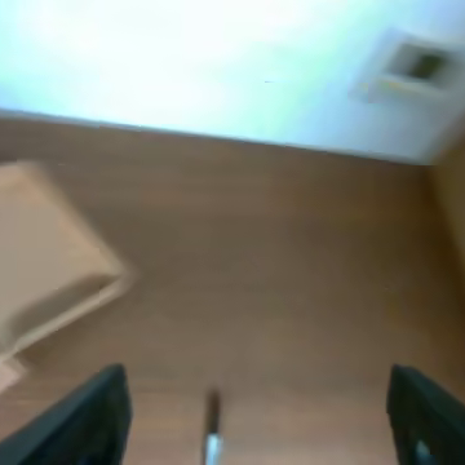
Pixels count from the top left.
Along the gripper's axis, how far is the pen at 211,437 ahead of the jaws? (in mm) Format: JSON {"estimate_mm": 272}
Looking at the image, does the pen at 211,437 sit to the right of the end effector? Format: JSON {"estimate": false}
